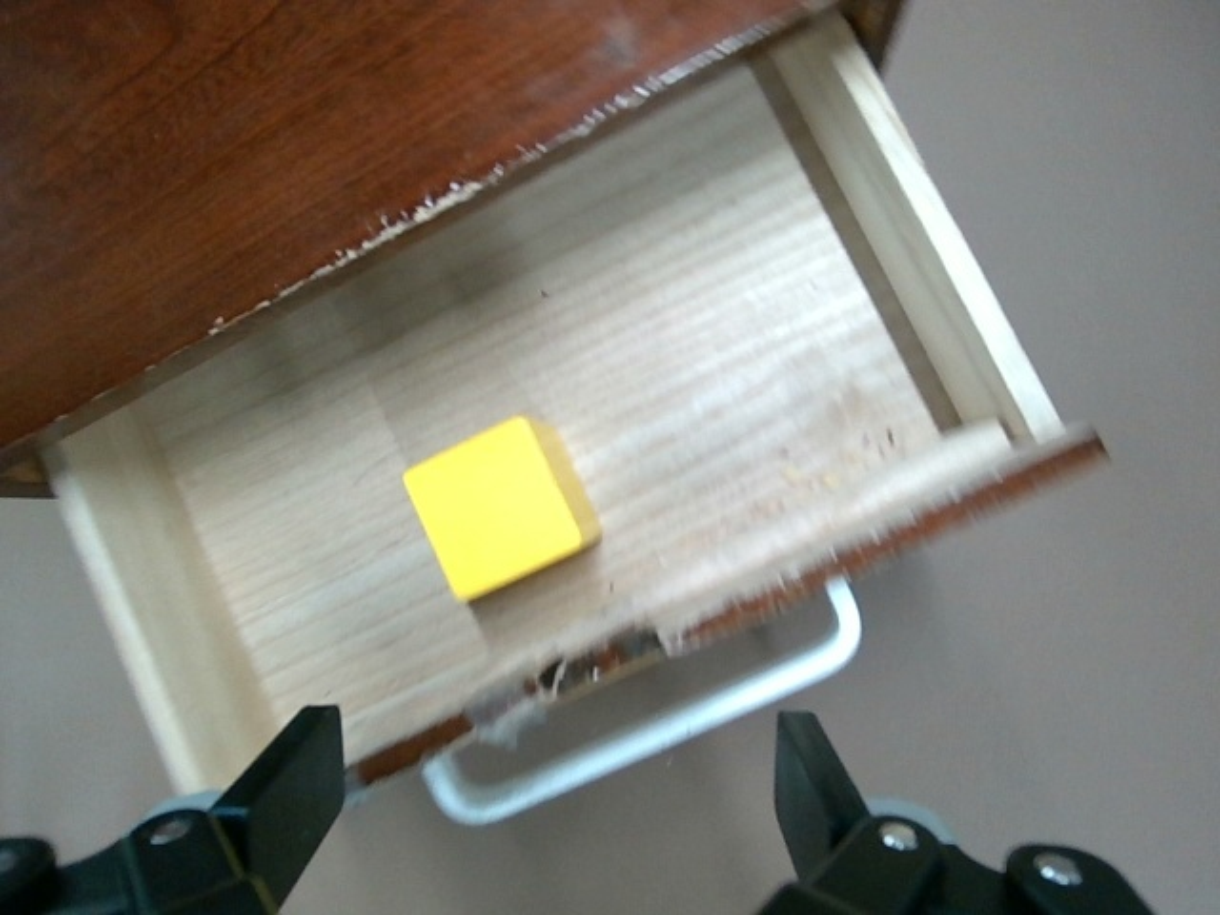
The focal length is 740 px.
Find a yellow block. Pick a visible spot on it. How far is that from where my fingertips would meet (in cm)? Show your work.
Where the fingertips would meet: pixel (566, 729), depth ≈ 16.4 cm
Yellow block: pixel (500, 504), depth ≈ 25.0 cm
Forward = object depth - fingertip depth = 25.0 - 16.4 = 8.6 cm
Right of the fingertips ≈ -2.8 cm
Down from the fingertips ≈ -4.5 cm
Total distance = sqrt(forward^2 + right^2 + down^2) = sqrt(8.6^2 + (-2.8)^2 + (-4.5)^2) = 10.1 cm
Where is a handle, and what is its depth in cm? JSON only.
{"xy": [668, 732], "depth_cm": 26.0}
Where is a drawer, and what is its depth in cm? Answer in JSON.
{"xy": [725, 365], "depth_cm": 28.9}
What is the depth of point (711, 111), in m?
0.293
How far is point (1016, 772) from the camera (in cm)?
37.5
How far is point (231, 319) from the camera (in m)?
0.224
